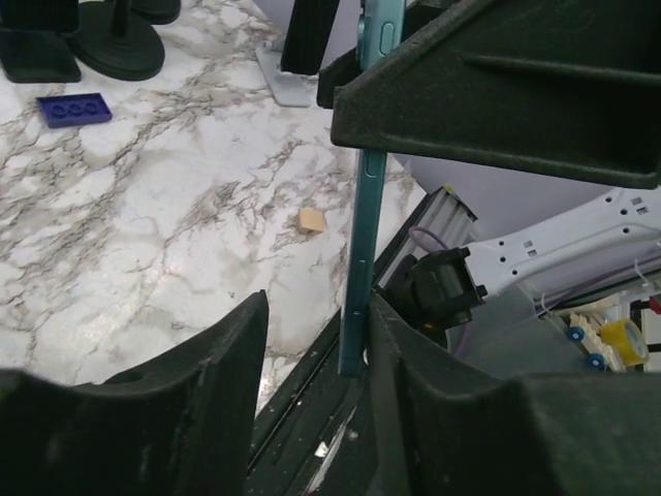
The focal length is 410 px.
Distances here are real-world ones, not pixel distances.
Input: Measure how far the spot at (570, 184) and the spot at (358, 348) are from each other.
Output: About 65.1 centimeters.
Input: Measure how far the spot at (623, 352) and the spot at (484, 112) are from each other.
Output: About 94.9 centimeters.
Input: Measure how far the spot at (350, 300) and the spot at (124, 267) are from each other.
Output: About 35.1 centimeters.
Input: I'm trying to figure out if the spot at (358, 348) or the spot at (303, 101) is closer to the camera. Which?
Output: The spot at (358, 348).
Input: Tell me by how much the spot at (124, 267) is farther from the camera than the spot at (484, 112).
Output: About 30.7 centimeters.
Input: From where this photo was taken, how far away is the spot at (570, 184)?
Output: About 64.9 centimeters.
